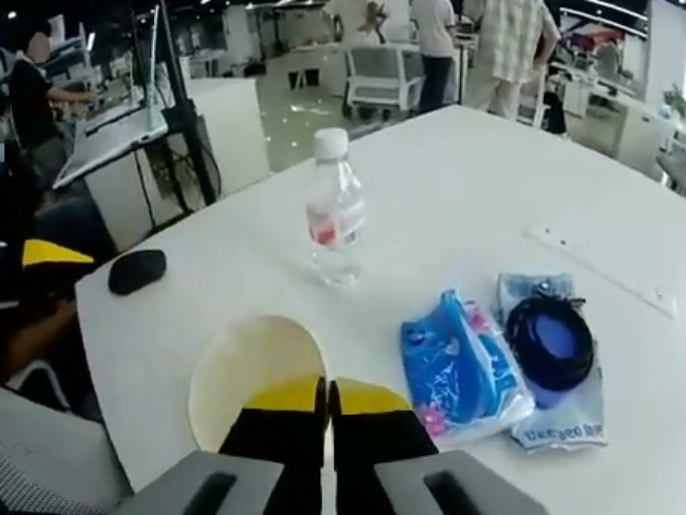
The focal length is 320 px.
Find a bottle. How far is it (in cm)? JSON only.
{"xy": [333, 205], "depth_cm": 29.5}
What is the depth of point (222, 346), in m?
0.145
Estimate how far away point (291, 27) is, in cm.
491.0
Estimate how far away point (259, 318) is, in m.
0.148
